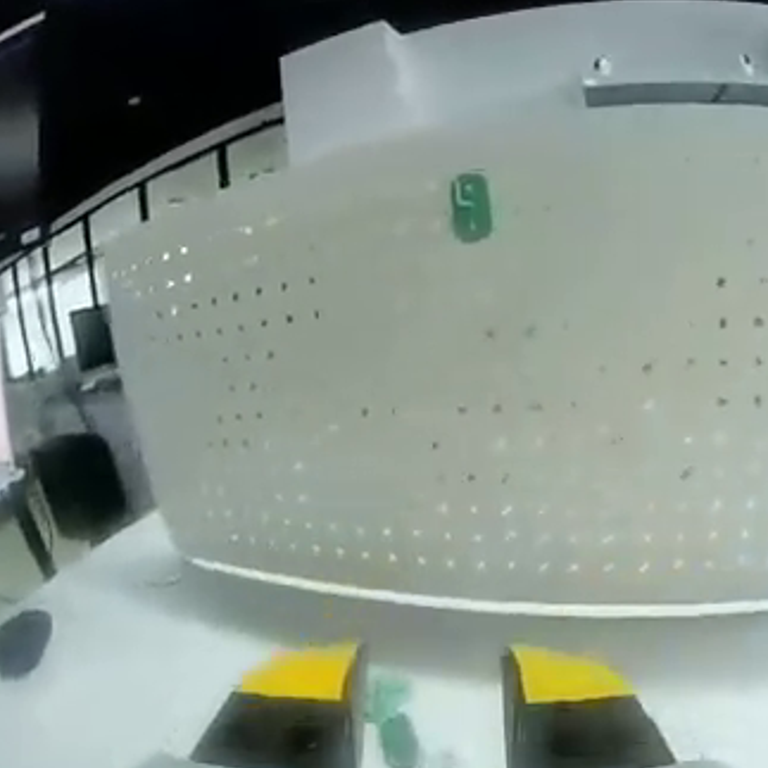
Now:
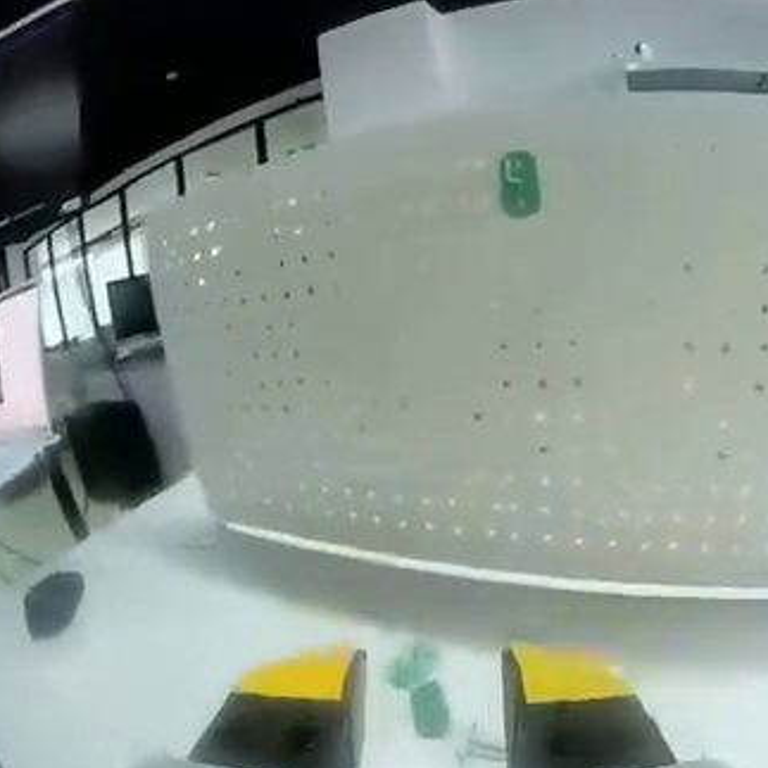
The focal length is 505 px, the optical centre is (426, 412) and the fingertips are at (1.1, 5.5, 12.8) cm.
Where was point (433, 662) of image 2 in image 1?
[402, 695]
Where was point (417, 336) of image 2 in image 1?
[376, 364]
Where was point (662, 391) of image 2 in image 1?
[626, 409]
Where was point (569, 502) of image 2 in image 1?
[536, 527]
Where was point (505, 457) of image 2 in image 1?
[468, 484]
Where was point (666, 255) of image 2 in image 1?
[628, 271]
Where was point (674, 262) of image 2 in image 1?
[635, 278]
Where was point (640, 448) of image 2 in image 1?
[606, 469]
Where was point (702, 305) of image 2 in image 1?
[664, 320]
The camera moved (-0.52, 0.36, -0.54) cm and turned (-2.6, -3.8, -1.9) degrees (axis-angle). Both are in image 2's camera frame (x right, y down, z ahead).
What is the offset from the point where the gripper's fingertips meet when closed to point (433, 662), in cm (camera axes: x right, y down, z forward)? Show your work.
Same point in image 1: (402, 695)
Lens distortion: too large to triangulate
Depth ~ 33.1 cm
Right of the camera ~ 0.5 cm
Down from the camera ~ 17.9 cm
Offset = (right, down, depth) - fingertips = (0.5, 17.9, 33.1) - (1.1, 5.5, 12.8) = (-0.6, 12.4, 20.3) cm
Would the fingertips close on that exact spot? no
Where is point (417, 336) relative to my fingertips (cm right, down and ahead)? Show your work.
Same point in image 1: (376, 364)
Lens distortion: small
Corrected for the turn = (376, 364) rotated by (2.6, 3.8, 1.9) degrees = (411, 340)
Parallax in x = 411 - 417 = -6 px, too small to triangulate
Depth ~ 37.2 cm
Right of the camera = (x - centre x) * depth / focal length = (417 - 426) * 37.2 / 505 = -0.7 cm
Down from the camera = (y - centre y) * depth / focal length = (336 - 412) * 37.2 / 505 = -5.6 cm
Offset = (right, down, depth) - fingertips = (-0.7, -5.6, 37.2) - (1.1, 5.5, 12.8) = (-1.8, -11.1, 24.4) cm
Would the fingertips close on that exact spot? no
